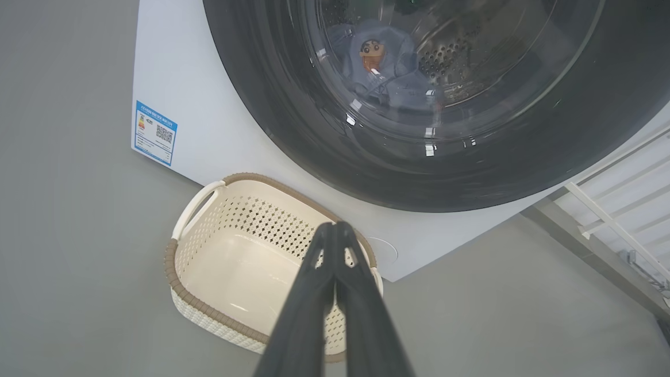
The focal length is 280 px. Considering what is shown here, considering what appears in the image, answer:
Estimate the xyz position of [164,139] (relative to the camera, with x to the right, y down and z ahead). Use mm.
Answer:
(-261, -75, 430)

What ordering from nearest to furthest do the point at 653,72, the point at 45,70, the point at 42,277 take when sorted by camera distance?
the point at 653,72
the point at 42,277
the point at 45,70

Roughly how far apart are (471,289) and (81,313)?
77.0cm

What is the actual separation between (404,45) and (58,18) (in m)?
0.693

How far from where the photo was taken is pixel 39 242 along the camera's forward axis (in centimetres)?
34.4

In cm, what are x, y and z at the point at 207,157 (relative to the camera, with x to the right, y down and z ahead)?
(-19.7, -4.9, 43.9)

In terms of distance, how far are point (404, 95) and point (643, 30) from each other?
9.26 inches

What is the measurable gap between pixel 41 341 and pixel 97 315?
0.176ft

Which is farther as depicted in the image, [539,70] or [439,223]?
[439,223]

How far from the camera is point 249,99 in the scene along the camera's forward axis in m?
0.317

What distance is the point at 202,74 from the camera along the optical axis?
0.341 metres

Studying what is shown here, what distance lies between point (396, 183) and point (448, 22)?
20.6 centimetres

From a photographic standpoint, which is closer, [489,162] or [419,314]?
[489,162]

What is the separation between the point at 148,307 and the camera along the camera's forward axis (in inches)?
14.52

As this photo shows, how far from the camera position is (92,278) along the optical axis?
0.354 meters

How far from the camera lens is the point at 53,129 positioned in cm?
43.0

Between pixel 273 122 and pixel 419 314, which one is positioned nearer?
pixel 273 122

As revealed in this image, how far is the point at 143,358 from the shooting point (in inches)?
13.14

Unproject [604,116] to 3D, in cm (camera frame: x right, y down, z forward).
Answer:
(26.2, -6.9, 25.3)

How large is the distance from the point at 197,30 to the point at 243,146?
6.17 inches

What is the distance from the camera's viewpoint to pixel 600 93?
248 millimetres

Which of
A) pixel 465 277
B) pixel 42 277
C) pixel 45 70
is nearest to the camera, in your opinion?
pixel 42 277

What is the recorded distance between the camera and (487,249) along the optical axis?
88.2 centimetres
